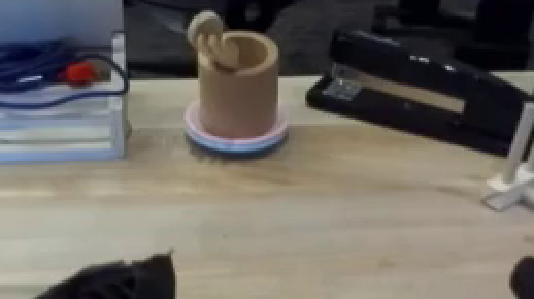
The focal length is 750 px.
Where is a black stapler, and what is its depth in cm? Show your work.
Position in the image: (477, 126)
Opposite edges: (409, 131), (430, 56)
Size in the image = sqrt((430 - 409)^2 + (131 - 56)^2) = 78 px
Physical size ≈ 5.9 cm
Depth = focal length * physical size / size in the image = 750 * 5.9 / 78 = 56.7 cm
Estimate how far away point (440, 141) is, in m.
0.570
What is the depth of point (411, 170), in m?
0.540
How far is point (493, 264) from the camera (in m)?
0.453
